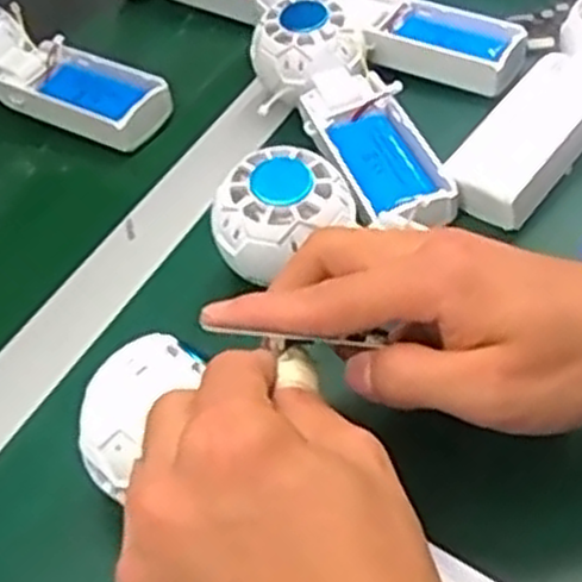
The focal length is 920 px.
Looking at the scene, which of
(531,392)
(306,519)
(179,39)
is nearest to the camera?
(306,519)

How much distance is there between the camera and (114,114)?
540mm

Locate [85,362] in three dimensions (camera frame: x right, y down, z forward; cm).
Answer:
(-9.1, 3.1, 43.5)

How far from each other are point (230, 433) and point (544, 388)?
108 mm

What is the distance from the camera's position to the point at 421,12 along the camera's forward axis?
21.25 inches

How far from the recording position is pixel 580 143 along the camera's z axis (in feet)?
1.472

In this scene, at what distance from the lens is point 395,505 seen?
0.266 metres

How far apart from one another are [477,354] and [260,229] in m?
0.135

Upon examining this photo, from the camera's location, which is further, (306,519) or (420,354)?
(420,354)

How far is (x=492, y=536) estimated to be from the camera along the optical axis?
0.341 meters

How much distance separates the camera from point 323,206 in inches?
15.82

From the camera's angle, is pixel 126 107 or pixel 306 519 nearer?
pixel 306 519

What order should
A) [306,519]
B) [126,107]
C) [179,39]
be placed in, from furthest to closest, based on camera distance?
[179,39] > [126,107] > [306,519]

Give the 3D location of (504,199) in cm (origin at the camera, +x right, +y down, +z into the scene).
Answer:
(10.2, -4.4, 42.6)

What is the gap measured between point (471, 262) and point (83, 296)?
8.93 inches

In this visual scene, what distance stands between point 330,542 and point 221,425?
41 mm

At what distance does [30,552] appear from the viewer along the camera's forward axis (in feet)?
1.229

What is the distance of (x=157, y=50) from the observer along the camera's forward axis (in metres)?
0.639

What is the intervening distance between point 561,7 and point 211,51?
0.772 ft

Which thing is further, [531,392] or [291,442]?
[531,392]

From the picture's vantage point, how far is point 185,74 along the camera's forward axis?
1.982 ft

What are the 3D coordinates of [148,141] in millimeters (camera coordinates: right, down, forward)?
(-84, -90, 553)

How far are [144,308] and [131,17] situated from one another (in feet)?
1.040
